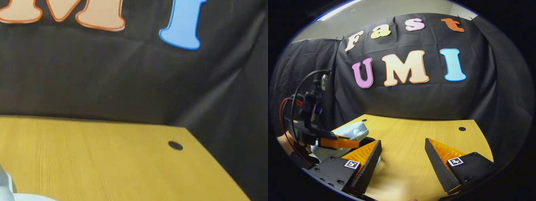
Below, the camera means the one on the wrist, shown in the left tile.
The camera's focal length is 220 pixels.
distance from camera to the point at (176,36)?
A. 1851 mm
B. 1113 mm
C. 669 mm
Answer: C. 669 mm
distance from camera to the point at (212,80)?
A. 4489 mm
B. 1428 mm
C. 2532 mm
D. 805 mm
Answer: D. 805 mm
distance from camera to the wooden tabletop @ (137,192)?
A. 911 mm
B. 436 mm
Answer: B. 436 mm
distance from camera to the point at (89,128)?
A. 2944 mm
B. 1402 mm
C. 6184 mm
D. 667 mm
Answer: D. 667 mm
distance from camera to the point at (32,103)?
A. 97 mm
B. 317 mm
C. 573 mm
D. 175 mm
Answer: C. 573 mm
